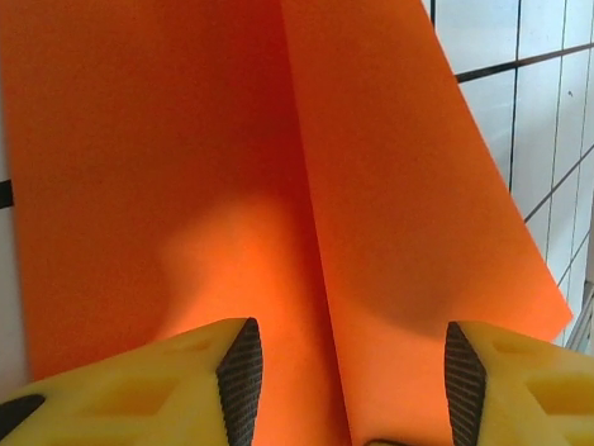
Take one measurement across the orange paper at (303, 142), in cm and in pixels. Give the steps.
True size ≈ 7.6 cm
Endpoints: (12, 172), (474, 125)
Apparent size = √((474 - 12)² + (172 - 125)²) = 464 px
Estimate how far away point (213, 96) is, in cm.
10.2
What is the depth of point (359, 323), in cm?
11.4
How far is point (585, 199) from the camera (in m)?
0.492
